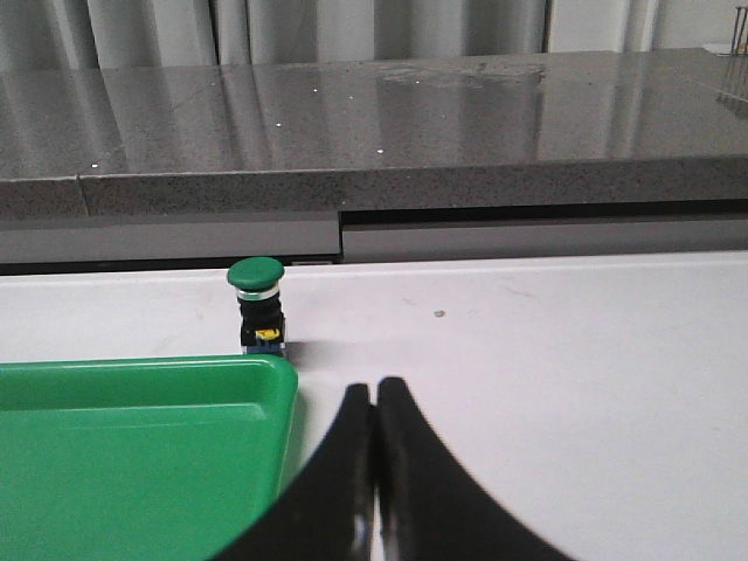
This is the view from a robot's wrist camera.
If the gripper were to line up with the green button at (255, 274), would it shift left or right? Left.
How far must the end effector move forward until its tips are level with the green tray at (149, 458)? Approx. 18.7 centimetres.
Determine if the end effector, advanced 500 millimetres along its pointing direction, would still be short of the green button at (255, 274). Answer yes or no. No.
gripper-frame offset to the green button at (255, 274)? Left: 8.3 centimetres, down: 7.0 centimetres and forward: 26.4 centimetres.
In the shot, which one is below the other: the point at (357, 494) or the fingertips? The point at (357, 494).
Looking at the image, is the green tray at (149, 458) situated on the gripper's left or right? Left.
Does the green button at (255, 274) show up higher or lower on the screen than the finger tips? Higher.
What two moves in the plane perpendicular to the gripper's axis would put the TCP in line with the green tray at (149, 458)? Left: 13.7 centimetres and down: 15.9 centimetres.
